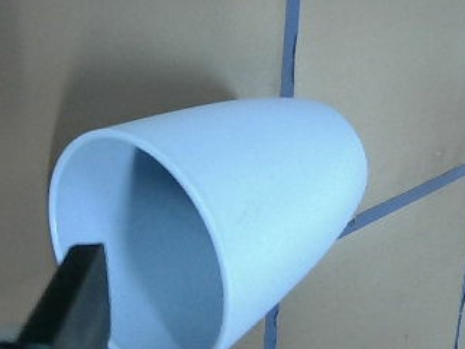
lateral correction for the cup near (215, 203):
Left: 2.5 cm
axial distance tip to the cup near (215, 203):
3.3 cm
